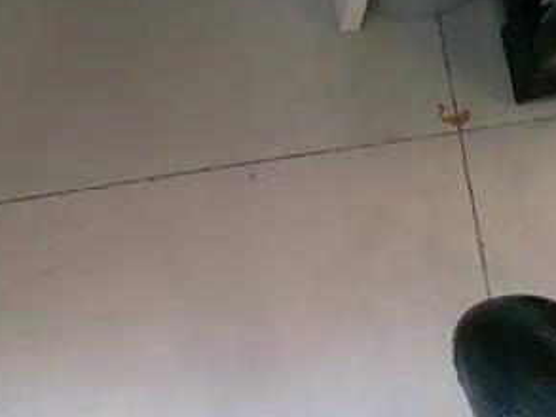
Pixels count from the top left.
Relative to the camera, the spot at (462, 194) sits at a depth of 68 cm.
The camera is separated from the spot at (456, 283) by 66 cm.
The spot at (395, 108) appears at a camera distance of 69 cm.
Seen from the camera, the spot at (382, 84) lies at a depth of 70 cm.
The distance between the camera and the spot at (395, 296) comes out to 66 cm.
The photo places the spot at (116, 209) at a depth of 66 cm.
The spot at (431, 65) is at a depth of 70 cm.
